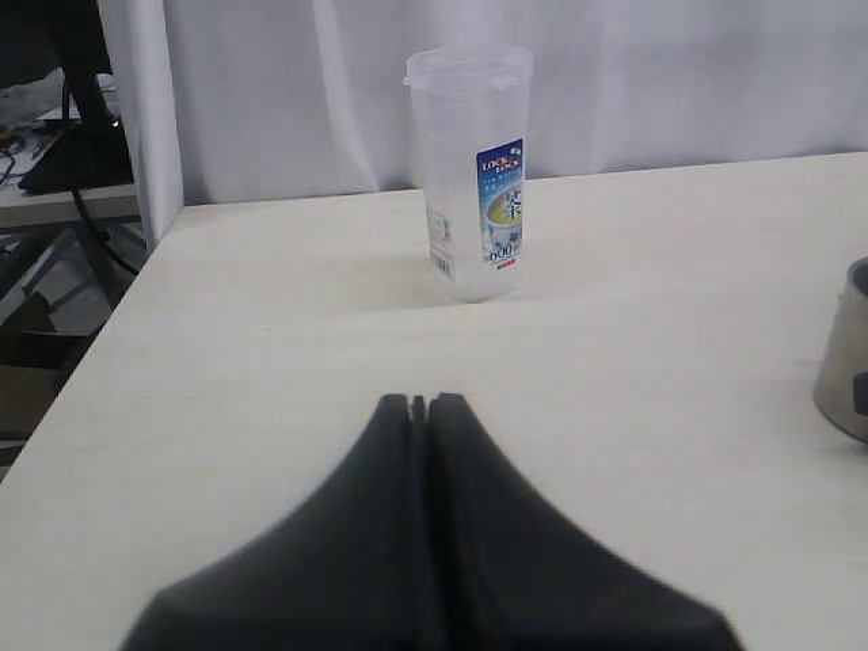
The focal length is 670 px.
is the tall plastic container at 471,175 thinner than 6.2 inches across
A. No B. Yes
B
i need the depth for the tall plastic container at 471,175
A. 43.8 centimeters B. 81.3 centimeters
A
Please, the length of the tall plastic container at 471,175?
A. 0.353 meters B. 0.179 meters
B
